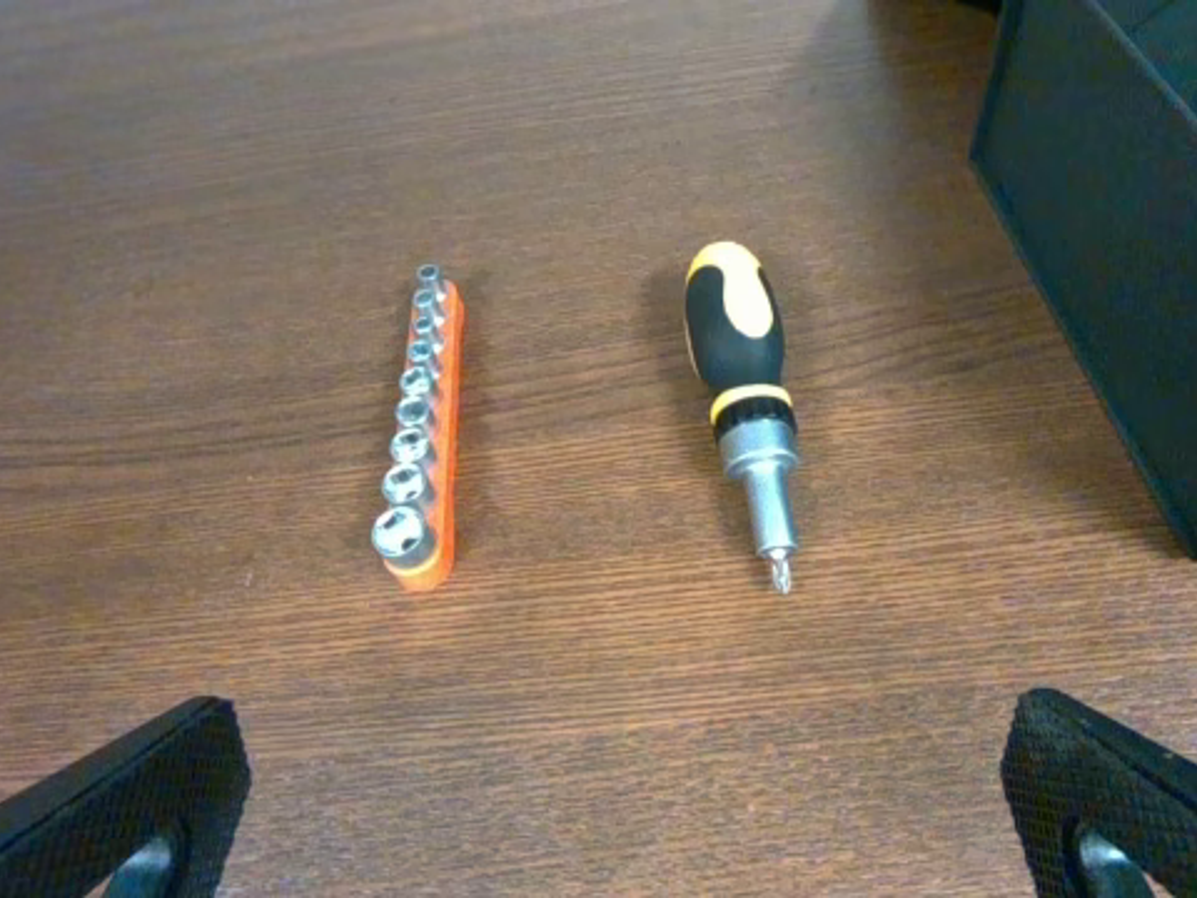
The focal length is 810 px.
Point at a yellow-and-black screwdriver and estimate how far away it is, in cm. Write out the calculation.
Position in the image: (731, 310)
Endpoints: (714, 425), (792, 409)
Size in the image = sqrt((792 - 714)^2 + (425 - 409)^2) = 80 px
Actual size: about 2.3 cm
Depth = focal length * actual size / size in the image = 810 * 2.3 / 80 = 23.3 cm
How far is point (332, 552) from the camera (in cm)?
25.2
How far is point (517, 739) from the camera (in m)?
0.21
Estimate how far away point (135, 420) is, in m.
0.29
